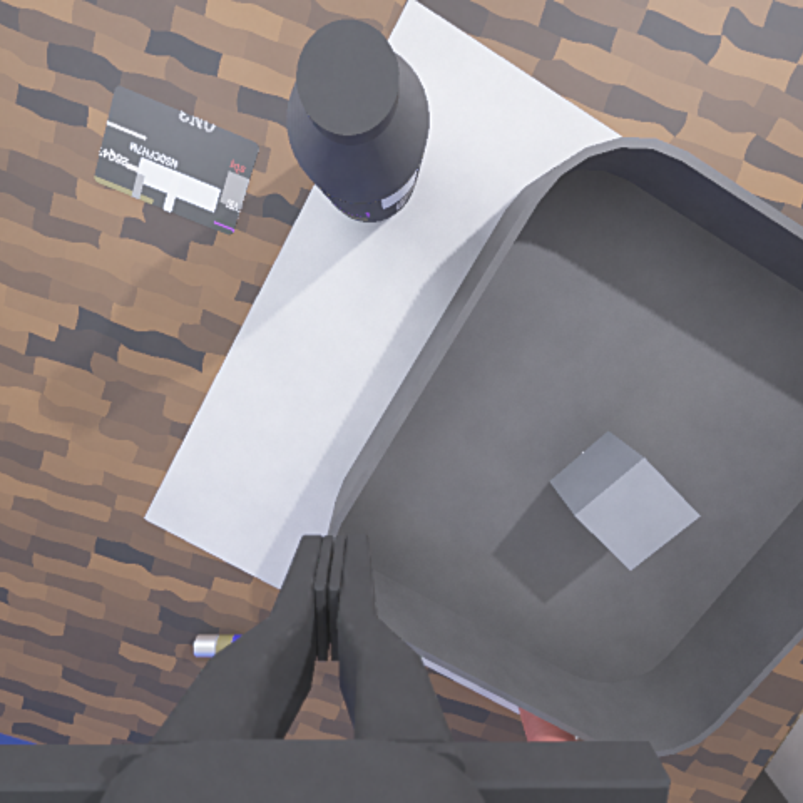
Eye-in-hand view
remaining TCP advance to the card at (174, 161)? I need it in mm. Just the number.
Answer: 216
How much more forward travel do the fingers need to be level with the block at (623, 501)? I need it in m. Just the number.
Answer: 0.157
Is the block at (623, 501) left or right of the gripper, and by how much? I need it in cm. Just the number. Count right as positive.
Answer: 14.6
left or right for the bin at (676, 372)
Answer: right
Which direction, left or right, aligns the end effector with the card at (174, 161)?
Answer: left
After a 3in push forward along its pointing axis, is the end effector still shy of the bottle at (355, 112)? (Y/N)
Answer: N.
